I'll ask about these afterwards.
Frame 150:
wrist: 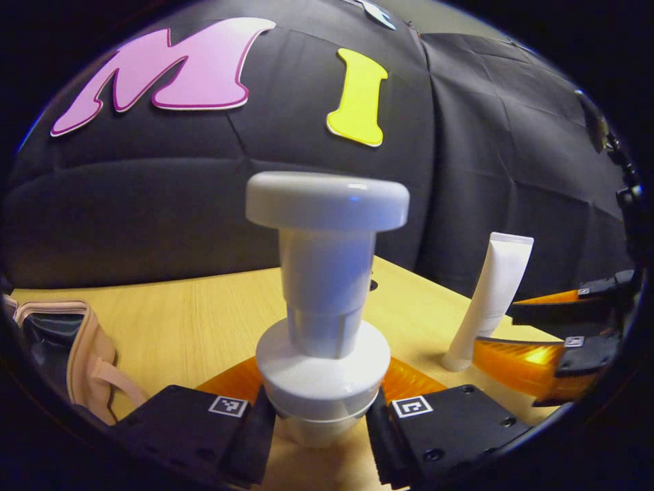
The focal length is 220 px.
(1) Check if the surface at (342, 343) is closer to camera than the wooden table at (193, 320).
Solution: yes
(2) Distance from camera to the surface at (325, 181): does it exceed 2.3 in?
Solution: no
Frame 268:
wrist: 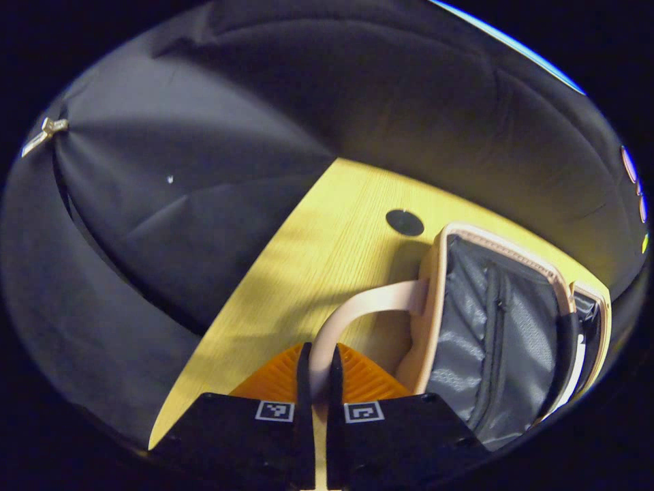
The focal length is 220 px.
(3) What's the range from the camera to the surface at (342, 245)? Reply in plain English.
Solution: The camera's distance to the surface at (342, 245) comes out to 9.6 in.
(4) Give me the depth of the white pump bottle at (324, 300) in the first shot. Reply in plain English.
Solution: The depth of the white pump bottle at (324, 300) in the first shot is 2.2 in.
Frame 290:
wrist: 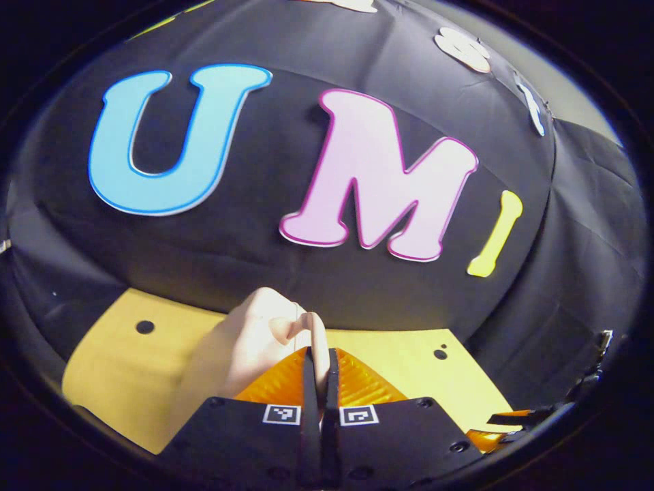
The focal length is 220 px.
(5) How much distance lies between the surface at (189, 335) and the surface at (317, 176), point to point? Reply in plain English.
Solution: The surface at (317, 176) lies at a distance from the surface at (189, 335) of about 20.3 in.
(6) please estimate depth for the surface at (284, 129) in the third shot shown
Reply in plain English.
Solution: The surface at (284, 129) in the third shot shown sits 11.4 in from the camera.
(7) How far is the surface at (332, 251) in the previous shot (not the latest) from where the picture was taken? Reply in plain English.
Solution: The z-distance from the camera to the surface at (332, 251) in the previous shot (not the latest) is 9.4 in.
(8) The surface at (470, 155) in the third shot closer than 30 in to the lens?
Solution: yes
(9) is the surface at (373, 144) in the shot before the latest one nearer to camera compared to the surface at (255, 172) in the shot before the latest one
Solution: yes
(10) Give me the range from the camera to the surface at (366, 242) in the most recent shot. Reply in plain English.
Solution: In camera coordinates, the surface at (366, 242) in the most recent shot has a depth of 16.1 in.
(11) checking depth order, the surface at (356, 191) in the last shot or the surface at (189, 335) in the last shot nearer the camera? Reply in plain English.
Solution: In the depth comparison of the surface at (356, 191) in the last shot and the surface at (189, 335) in the last shot, the closer one is the surface at (356, 191) in the last shot.
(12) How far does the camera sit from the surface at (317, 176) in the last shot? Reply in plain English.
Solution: Measured from the camera, the surface at (317, 176) in the last shot is 13.1 in away.
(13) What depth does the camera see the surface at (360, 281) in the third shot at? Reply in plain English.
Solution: The estimated depth of the surface at (360, 281) in the third shot from the camera is 18.2 in.
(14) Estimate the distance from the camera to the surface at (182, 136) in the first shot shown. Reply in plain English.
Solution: Measured from the camera, the surface at (182, 136) in the first shot shown is 8.9 in away.
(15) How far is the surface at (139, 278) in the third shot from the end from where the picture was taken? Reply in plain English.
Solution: By my estimate, the surface at (139, 278) in the third shot from the end is 10.4 in from the camera.
